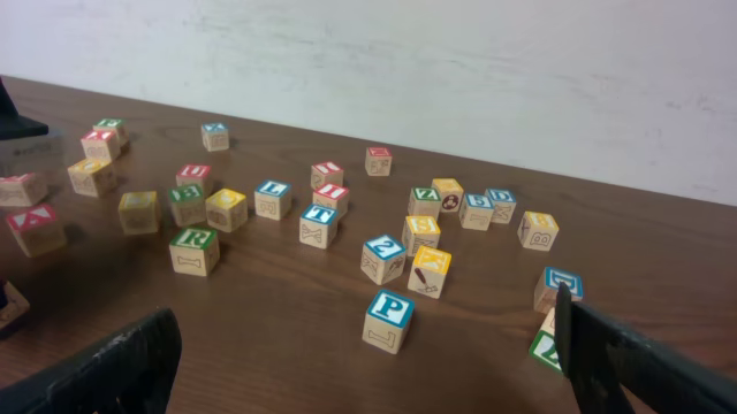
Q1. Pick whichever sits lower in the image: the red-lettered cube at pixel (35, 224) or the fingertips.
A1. The fingertips.

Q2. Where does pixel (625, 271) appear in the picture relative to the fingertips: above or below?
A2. Above.

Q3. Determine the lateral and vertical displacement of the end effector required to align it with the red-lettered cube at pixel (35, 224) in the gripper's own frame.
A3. 28 cm to the left, 8 cm down.

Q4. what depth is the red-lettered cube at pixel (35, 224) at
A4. 32 cm.

